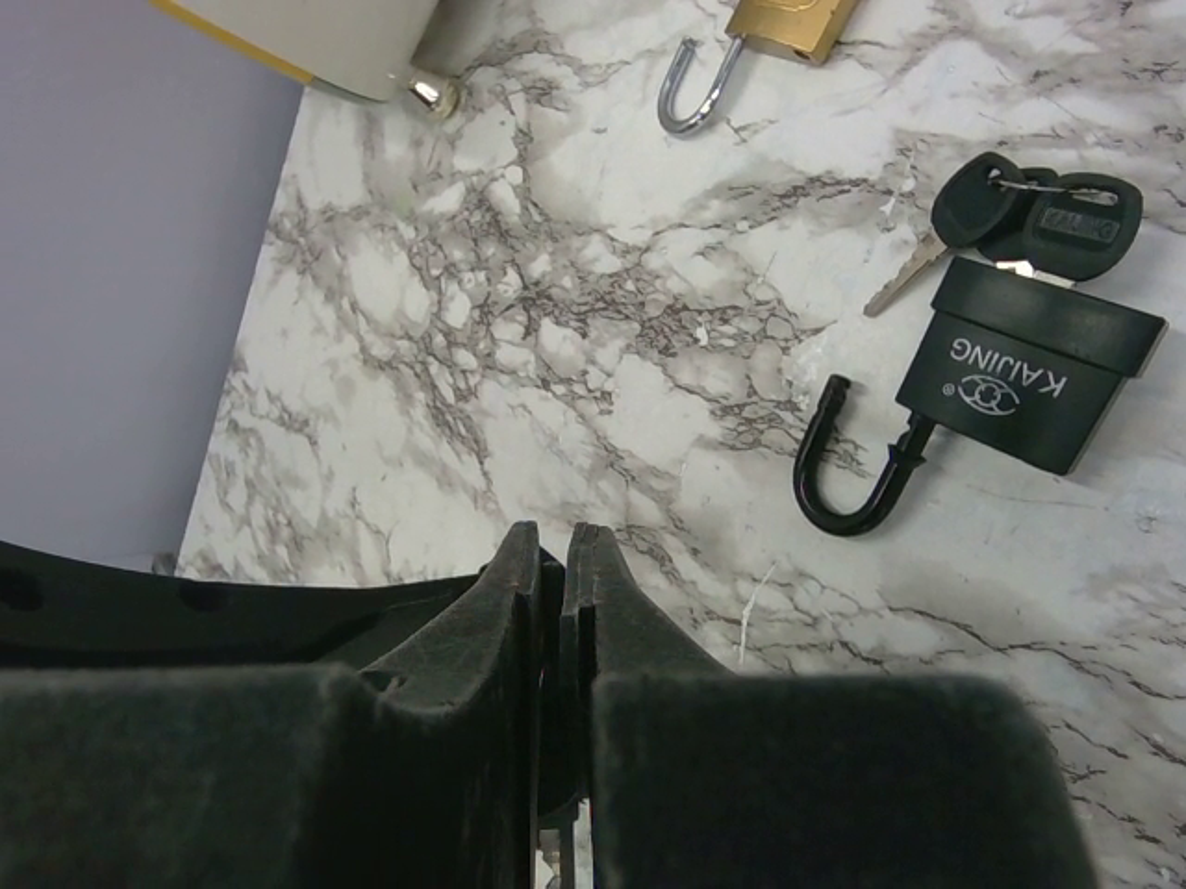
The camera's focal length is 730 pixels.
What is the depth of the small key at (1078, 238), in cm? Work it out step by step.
Physical size: about 2.8 cm
Edges: (1067, 277), (1098, 174)
Size in pixels = sqrt((1098 - 1067)^2 + (277 - 174)^2) = 108 px
Distance = focal length * physical size / size in pixels = 730 * 2.8 / 108 = 18.9 cm
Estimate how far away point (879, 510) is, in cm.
24.1
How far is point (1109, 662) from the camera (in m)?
0.206
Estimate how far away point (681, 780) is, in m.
0.031
